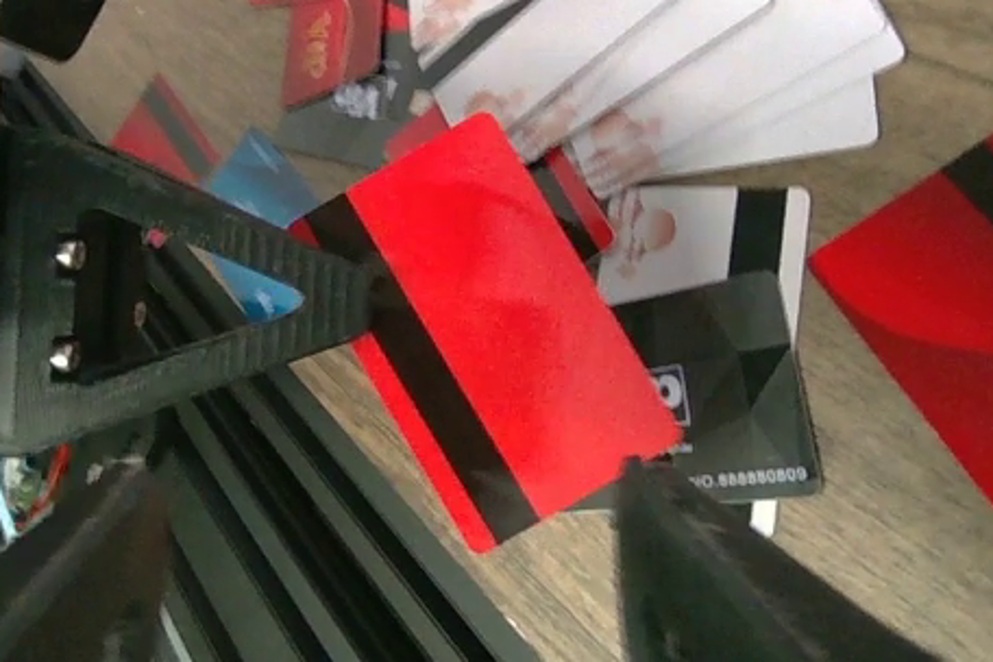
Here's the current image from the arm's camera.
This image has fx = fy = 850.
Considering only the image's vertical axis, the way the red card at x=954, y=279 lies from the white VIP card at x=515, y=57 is down.
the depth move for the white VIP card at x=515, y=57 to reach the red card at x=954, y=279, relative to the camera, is closer
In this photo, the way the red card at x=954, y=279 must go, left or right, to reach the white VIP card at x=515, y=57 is left.
